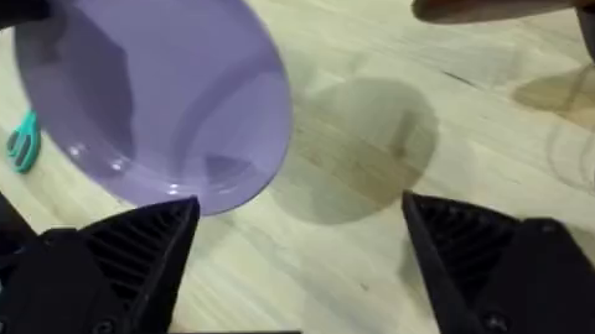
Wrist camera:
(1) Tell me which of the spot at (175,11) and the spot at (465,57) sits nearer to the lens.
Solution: The spot at (175,11)
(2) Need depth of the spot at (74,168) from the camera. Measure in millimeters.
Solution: About 672 mm
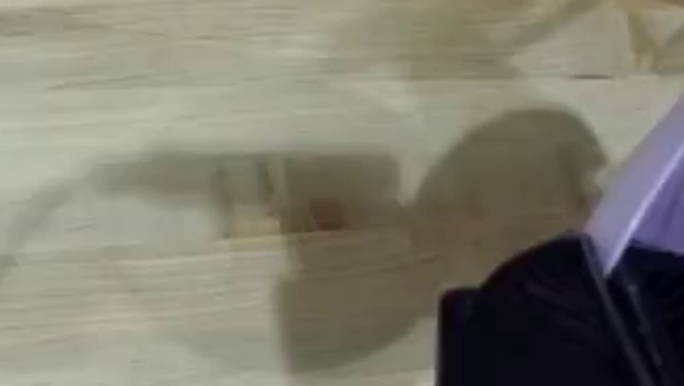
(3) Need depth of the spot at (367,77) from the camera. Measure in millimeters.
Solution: About 479 mm
